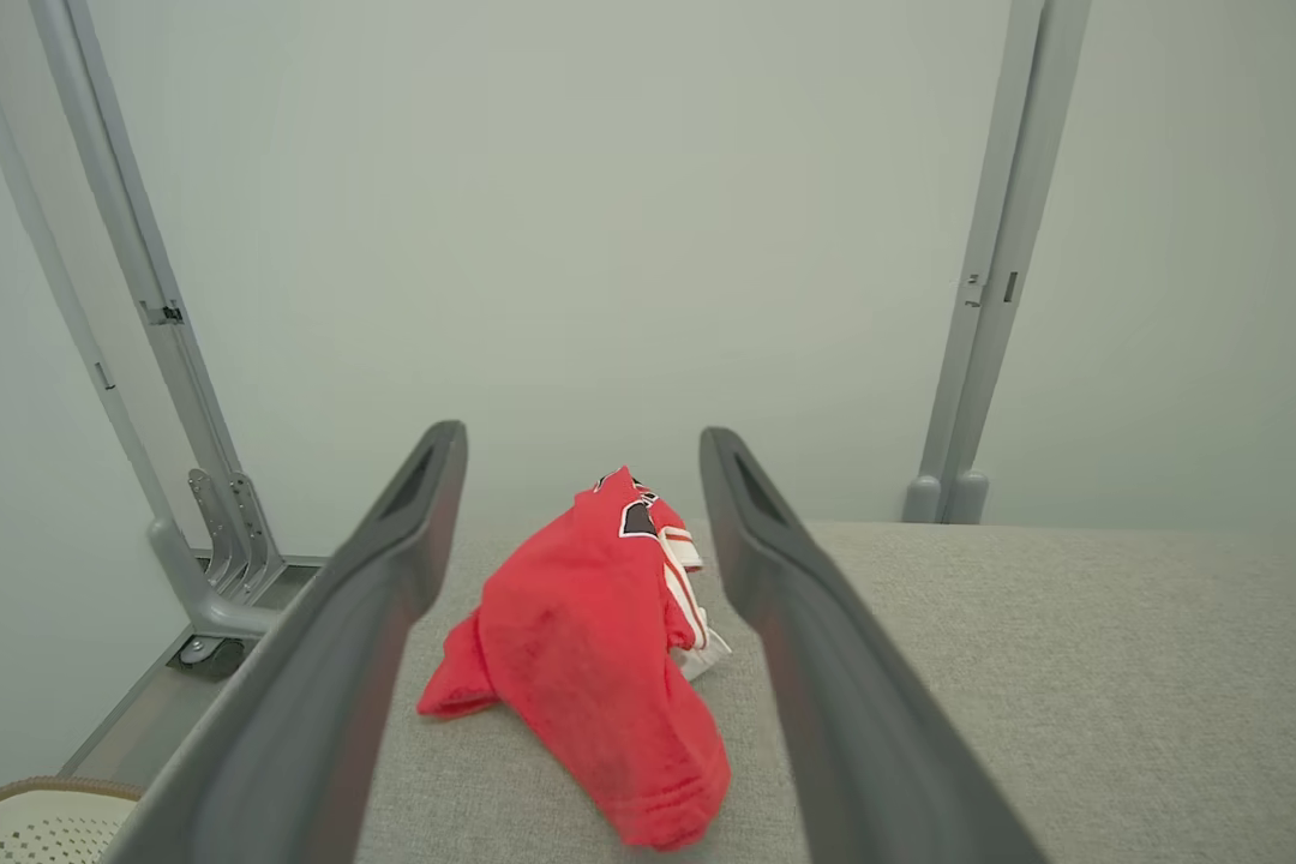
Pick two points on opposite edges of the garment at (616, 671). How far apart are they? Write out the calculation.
Real size ≈ 13.6 cm
Opposite edges: (559, 762), (695, 547)
Size in the image = √((695 - 559)² + (762 - 547)²) = 254 px
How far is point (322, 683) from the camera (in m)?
0.065
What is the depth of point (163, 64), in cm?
49.6
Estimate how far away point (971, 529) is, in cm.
42.5
